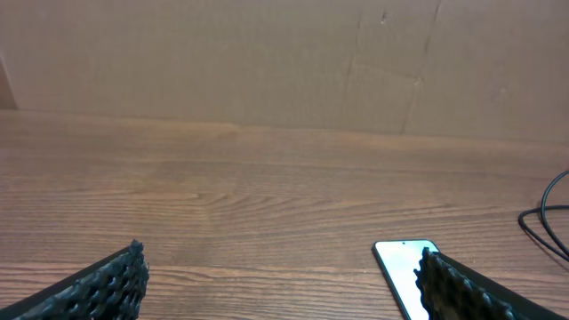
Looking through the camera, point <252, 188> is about 42.1 centimetres away.
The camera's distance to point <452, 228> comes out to 38.0 centimetres.
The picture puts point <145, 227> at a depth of 33.7 centimetres.
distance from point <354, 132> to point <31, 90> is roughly 66.8 centimetres
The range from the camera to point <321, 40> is 55.6 centimetres.
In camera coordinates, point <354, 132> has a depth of 62.8 centimetres.
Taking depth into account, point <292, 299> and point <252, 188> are 18.1 centimetres apart.
